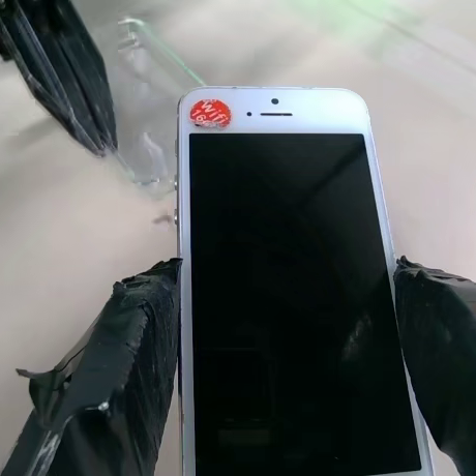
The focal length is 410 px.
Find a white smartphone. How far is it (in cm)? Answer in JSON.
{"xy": [299, 408], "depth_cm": 8.8}
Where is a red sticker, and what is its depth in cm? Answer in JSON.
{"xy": [207, 113], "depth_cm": 11.9}
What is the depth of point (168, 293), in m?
0.084
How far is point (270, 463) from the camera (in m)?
0.084
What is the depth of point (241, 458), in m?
0.084
